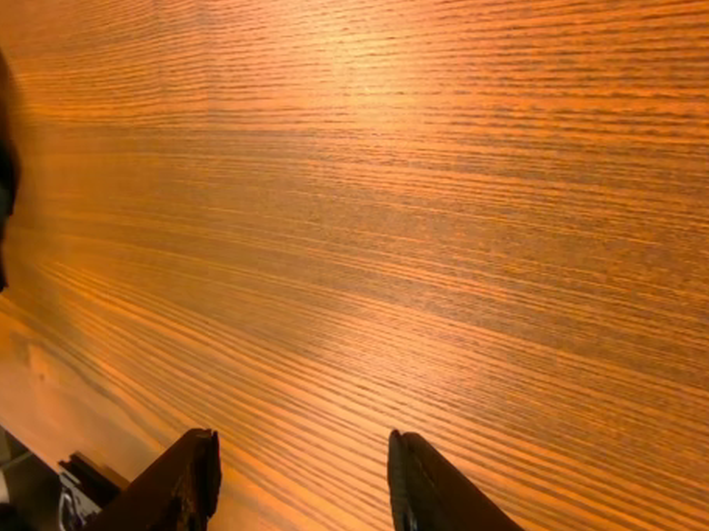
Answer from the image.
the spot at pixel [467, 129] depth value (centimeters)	20
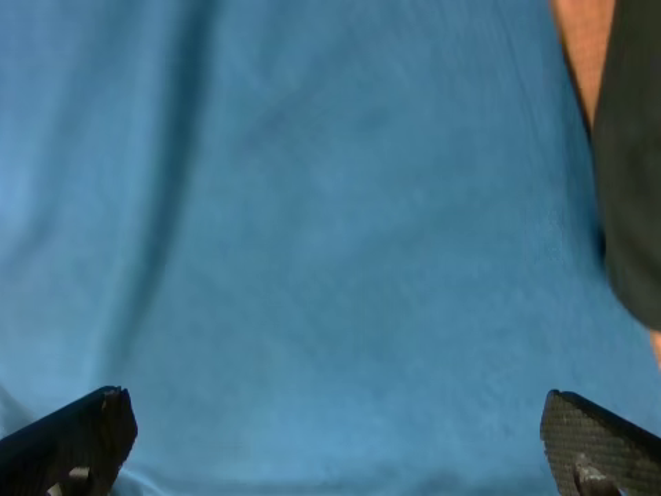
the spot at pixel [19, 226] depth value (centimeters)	36
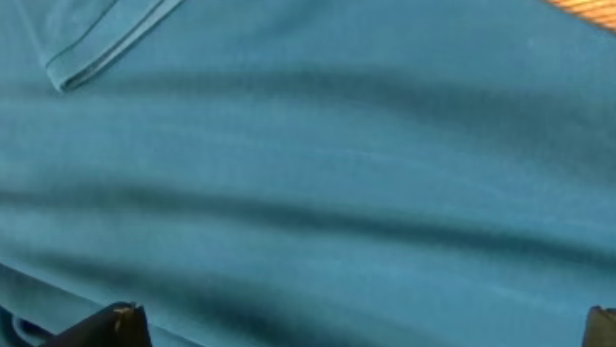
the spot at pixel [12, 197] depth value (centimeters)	35
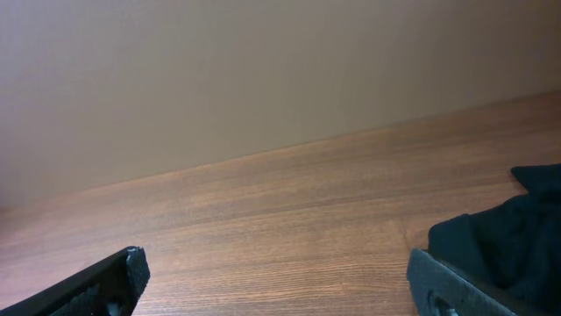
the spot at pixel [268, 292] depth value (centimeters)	31
